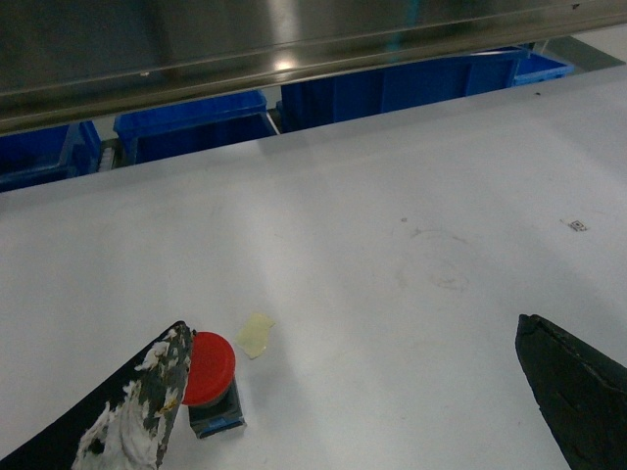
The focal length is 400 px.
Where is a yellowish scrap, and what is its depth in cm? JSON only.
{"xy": [256, 335], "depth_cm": 28.9}
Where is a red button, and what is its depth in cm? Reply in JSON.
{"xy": [209, 368], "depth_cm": 19.8}
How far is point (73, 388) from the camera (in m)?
0.27
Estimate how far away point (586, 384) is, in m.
0.08
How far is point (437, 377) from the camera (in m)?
0.27
